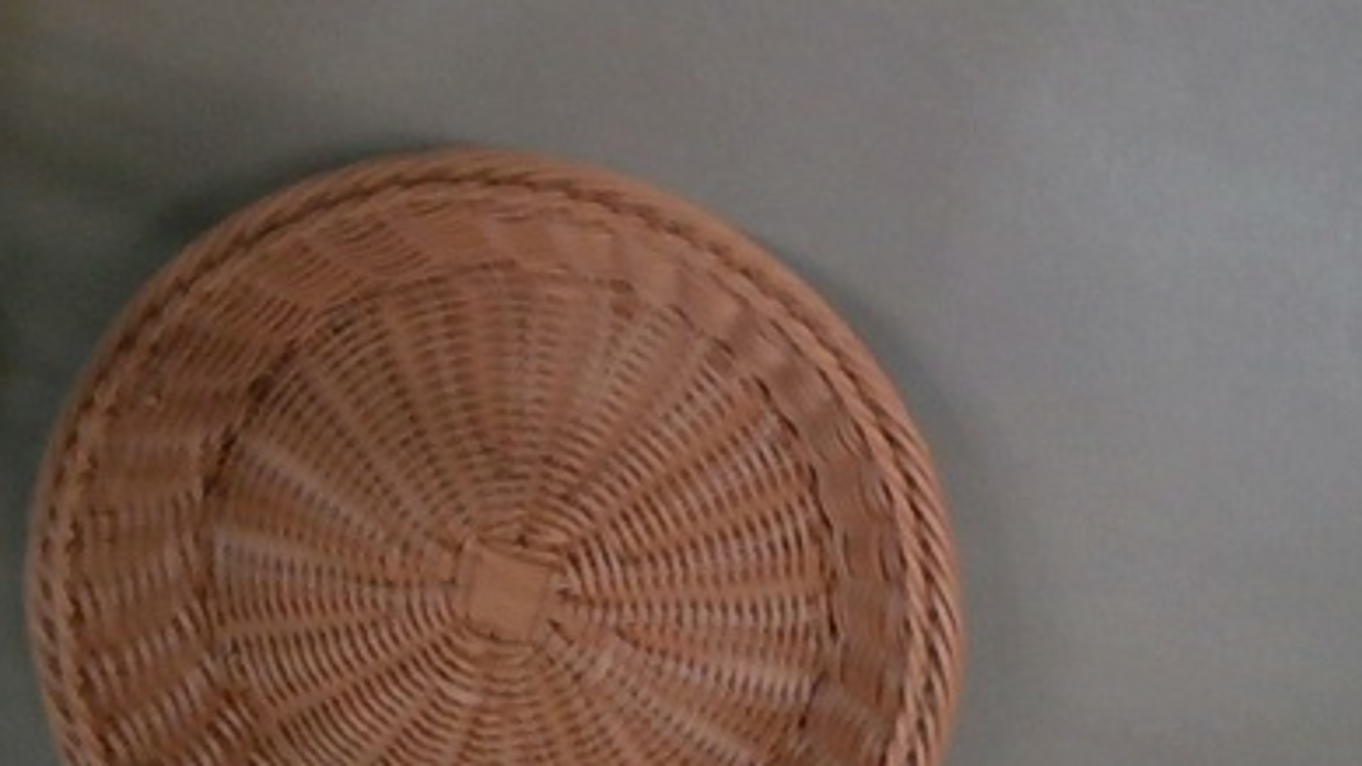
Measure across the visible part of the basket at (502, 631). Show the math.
Real span ≈ 29.1 cm
Edge pixels: (51, 456), (938, 752)
Span in the image = √((938 − 51)² + (752 − 456)²) = 935 px
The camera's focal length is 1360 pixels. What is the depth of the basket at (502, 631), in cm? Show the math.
Depth = focal length × real span / span in the image = 1360 × 29.1 / 935 = 42.3 cm
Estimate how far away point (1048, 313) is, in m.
0.455
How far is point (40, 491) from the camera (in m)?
0.426
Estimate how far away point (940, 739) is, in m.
0.418
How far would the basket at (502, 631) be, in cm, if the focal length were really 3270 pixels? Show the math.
Depth = focal length × real span / span in the image = 3270 × 29.1 / 935 = 101.8 cm
